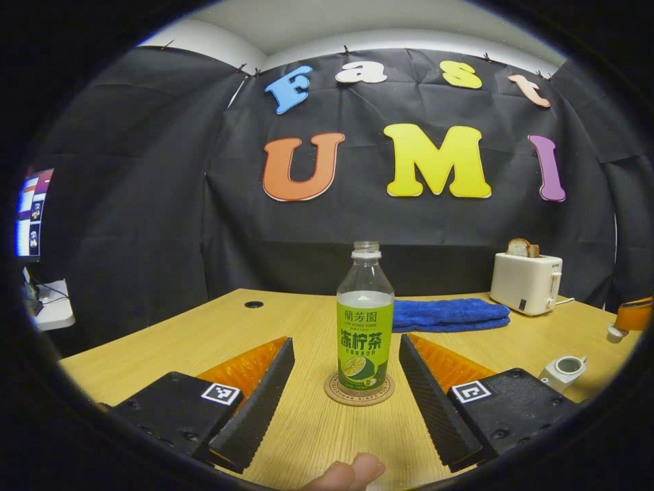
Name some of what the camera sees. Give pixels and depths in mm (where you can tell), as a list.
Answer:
- water bottle (365,320)
- uncovered teapot (563,371)
- coaster (359,399): 185 mm

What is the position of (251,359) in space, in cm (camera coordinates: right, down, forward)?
(-4.8, 7.7, 10.9)

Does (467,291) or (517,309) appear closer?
(517,309)

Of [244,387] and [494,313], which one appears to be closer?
[244,387]

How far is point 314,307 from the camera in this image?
52.3 centimetres

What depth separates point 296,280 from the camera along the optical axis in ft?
2.15

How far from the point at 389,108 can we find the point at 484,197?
465mm

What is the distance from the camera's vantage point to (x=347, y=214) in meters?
0.61

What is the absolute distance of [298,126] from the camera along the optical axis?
67.8 cm

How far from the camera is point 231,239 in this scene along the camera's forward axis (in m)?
0.71

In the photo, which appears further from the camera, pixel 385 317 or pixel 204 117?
pixel 204 117

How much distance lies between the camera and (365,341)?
178 millimetres

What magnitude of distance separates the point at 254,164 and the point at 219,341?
0.65m

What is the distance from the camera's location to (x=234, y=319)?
0.43 meters

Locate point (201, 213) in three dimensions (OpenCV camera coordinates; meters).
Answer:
(-0.484, -0.139, 0.733)

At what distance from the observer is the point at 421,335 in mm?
353

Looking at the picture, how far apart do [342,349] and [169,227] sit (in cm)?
73.9

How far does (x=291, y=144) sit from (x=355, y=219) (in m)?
0.39
